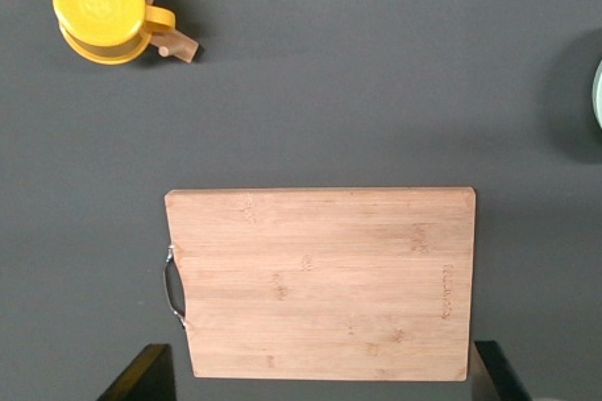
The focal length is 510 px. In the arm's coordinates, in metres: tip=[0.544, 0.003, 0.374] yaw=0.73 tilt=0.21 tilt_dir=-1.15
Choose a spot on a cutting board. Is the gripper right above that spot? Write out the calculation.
Cutting board: at (324, 282)
Where the gripper would land: (370, 135)
Error right in the picture ≈ -0.053 m
Error up in the picture ≈ -0.164 m
Picture right, in the arm's axes = (cos(yaw), sin(yaw)) = (cos(0.73), sin(0.73)) = (0.745, 0.667)
Picture up, in the arm's axes = (-sin(yaw), cos(yaw)) = (-0.667, 0.745)
Move = error right × picture right + error up × picture up = -0.053 × (0.745, 0.667) + (-0.164) × (-0.667, 0.745) = (0.070, -0.158) m
Goal = tip + move = (0.544, 0.003) + (0.070, -0.158) = (0.614, -0.155) m
Length of the move = √(0.070² + (-0.158)²) = 0.173 m
Lined up (within 0.02 m)? 0.173 ≥ 0.02, so no
